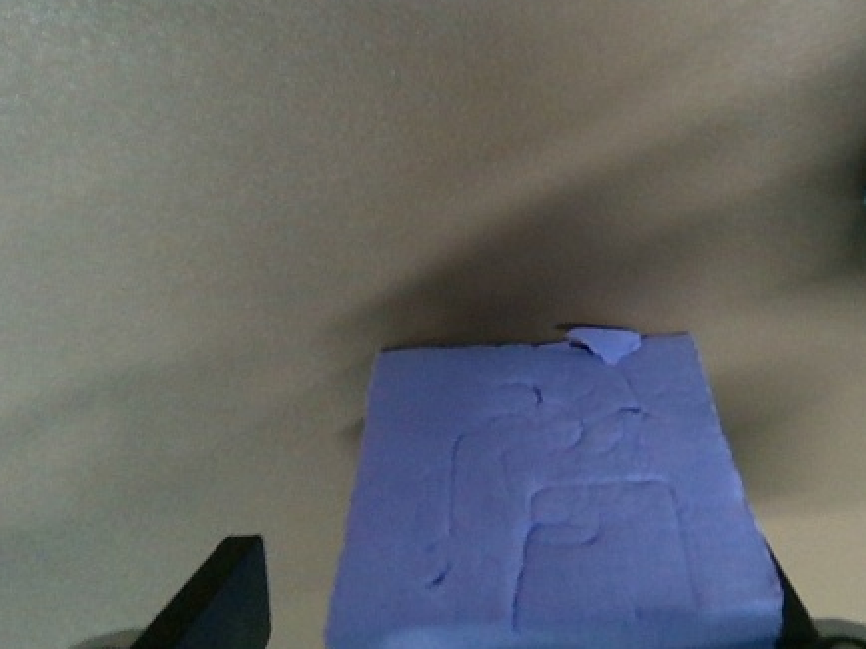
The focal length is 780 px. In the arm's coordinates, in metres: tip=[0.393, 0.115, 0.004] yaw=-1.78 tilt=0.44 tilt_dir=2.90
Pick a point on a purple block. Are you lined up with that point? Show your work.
Purple block: pixel (557, 566)
Where the gripper would land: (499, 497)
Gap right in the picture ≈ 0.013 m
Gap up in the picture ≈ 0.044 m (as if seen from straight overhead; perspective puts the point's pixel below the landing spot)
Picture right, in the arm's axes = (cos(yaw), sin(yaw)) = (cos(-1.78), sin(-1.78)) = (-0.208, -0.978)
Picture up, in the arm's axes = (-sin(yaw), cos(yaw)) = (0.978, -0.208)
Move = gap right × picture right + gap up × picture up = 0.013 × (-0.208, -0.978) + 0.044 × (0.978, -0.208) = (0.040, -0.022) m
Goal = tip + move = (0.393, 0.115) + (0.040, -0.022) = (0.433, 0.093) m
Distance to move = √(0.040² + (-0.022)²) = 0.046 m
Lined up (within 0.02 m)? 0.046 ≥ 0.02, so no
